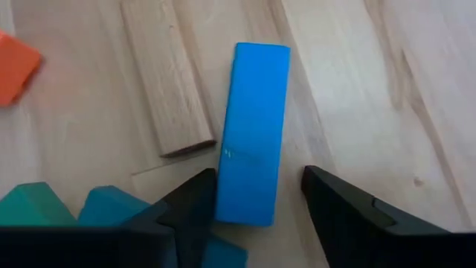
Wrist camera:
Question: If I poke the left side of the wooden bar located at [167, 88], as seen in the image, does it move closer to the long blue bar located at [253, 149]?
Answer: yes

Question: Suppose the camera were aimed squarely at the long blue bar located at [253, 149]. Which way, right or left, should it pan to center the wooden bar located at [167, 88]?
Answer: left

